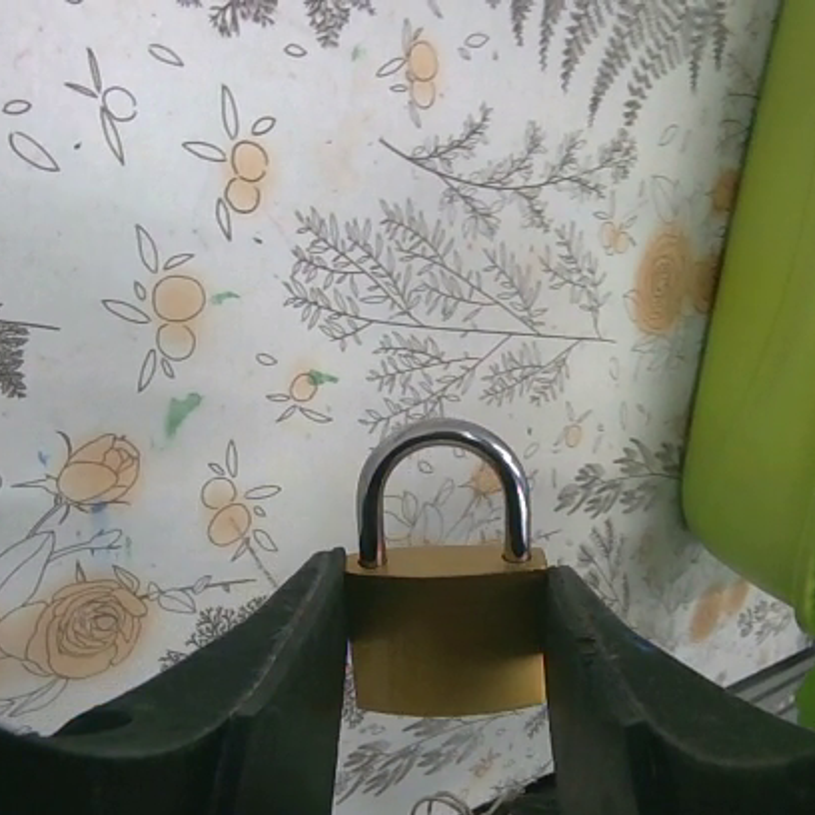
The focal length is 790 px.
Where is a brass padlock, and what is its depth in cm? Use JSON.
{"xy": [444, 618], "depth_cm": 14.0}
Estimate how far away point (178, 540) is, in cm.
20.0
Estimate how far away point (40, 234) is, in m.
0.157
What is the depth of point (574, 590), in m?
0.127
